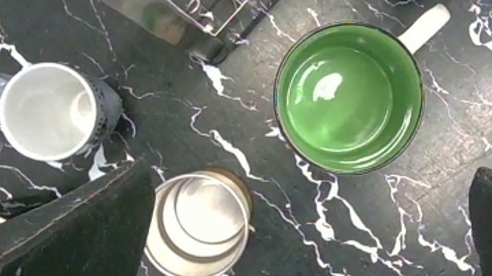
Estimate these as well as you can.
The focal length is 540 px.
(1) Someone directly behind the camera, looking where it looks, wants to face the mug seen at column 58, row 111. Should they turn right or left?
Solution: Left
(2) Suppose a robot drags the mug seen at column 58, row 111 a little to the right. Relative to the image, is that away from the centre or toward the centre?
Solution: Toward the centre
